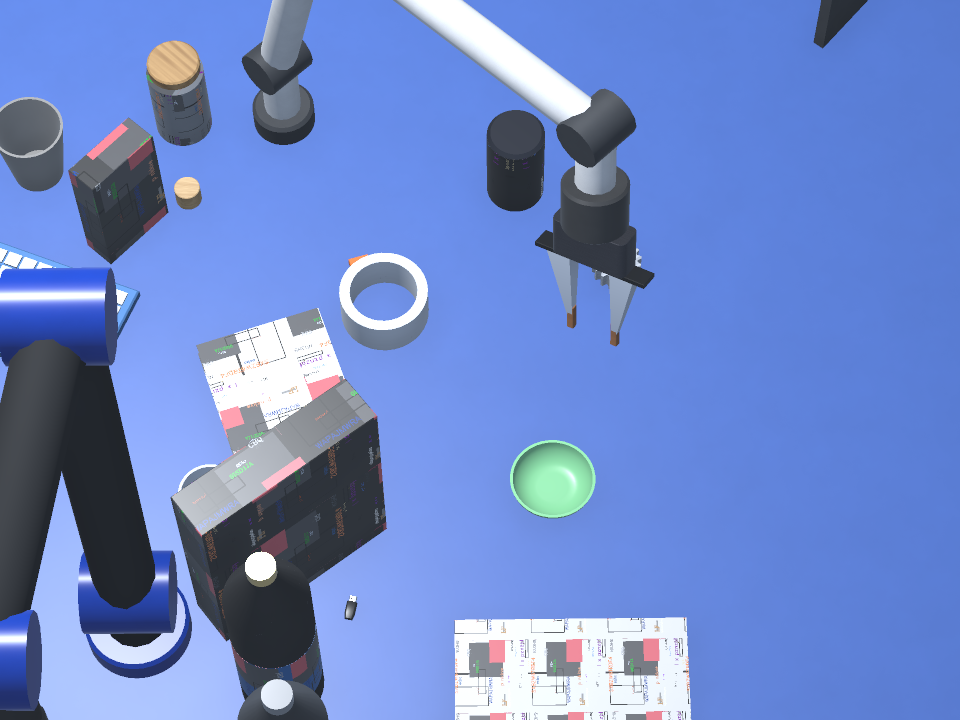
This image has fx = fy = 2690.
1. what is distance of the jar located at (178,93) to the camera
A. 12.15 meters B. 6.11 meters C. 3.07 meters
C
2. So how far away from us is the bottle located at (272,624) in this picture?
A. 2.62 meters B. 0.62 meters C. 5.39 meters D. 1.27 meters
A
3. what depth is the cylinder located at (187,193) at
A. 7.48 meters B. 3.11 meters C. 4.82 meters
B
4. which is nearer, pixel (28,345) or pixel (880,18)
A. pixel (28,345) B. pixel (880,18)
A
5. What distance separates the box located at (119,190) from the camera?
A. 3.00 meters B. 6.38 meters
A
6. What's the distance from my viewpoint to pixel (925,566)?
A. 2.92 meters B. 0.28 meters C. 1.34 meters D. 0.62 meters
A
